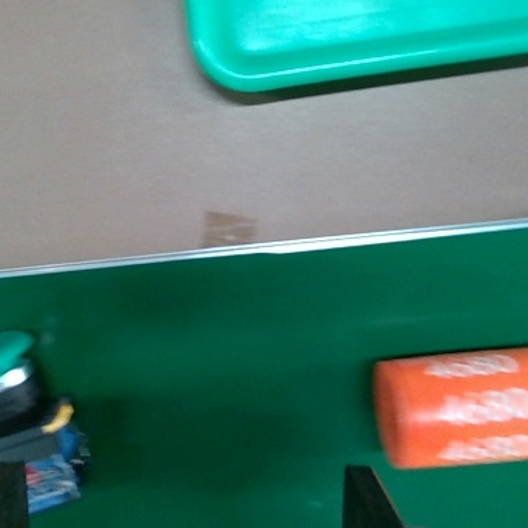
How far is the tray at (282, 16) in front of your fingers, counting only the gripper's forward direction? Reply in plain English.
Along where the gripper points, the separation between its tips and the tray is 0.14m.

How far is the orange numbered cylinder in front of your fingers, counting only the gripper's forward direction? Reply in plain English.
Along where the gripper points, the separation between its tips and the orange numbered cylinder is 0.05m.

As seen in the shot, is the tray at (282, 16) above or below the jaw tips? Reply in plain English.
In the shot, the tray at (282, 16) is above the jaw tips.

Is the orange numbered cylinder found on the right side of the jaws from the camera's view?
yes

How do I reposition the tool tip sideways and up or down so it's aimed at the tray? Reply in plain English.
The sideways and vertical offset from the gripper's axis to the tray is 0.04m to the right and 0.19m up.

